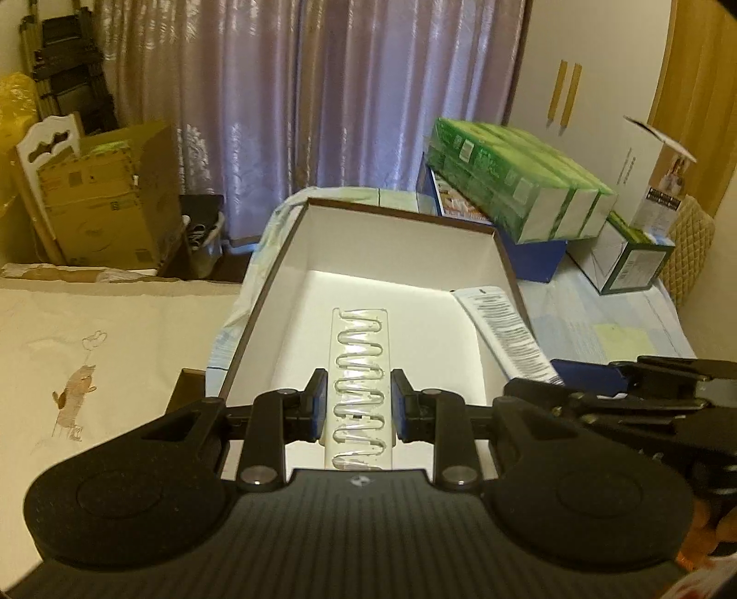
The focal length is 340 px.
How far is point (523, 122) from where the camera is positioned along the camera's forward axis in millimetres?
1121

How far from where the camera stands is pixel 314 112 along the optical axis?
124.5cm

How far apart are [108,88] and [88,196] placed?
907 millimetres

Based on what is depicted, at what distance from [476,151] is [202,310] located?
0.686 m

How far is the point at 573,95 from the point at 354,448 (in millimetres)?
1157

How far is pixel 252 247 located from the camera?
1.737 metres

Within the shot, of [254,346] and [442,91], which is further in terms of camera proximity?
[442,91]

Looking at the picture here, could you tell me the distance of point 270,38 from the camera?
1.073m

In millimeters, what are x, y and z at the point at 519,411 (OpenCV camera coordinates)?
(44, 32, 83)

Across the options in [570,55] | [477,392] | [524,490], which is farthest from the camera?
[570,55]

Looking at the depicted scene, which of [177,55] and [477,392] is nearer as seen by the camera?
[477,392]

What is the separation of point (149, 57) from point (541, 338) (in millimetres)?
1731

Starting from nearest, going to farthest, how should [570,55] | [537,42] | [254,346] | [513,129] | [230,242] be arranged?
[254,346] < [513,129] < [570,55] < [537,42] < [230,242]

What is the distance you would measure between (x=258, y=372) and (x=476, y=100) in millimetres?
1475

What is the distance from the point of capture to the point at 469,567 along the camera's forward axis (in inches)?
1.45

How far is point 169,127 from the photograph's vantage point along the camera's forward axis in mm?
834

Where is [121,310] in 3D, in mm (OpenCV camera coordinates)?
(-620, 44, 739)

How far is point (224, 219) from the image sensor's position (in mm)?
1587

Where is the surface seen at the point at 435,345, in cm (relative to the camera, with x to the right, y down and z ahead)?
(9.3, 6.4, 41.7)

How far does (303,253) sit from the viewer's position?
43.5 centimetres

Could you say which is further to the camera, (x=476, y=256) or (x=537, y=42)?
(x=537, y=42)

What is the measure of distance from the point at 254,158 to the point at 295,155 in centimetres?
20.9

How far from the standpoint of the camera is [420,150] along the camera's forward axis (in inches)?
55.58
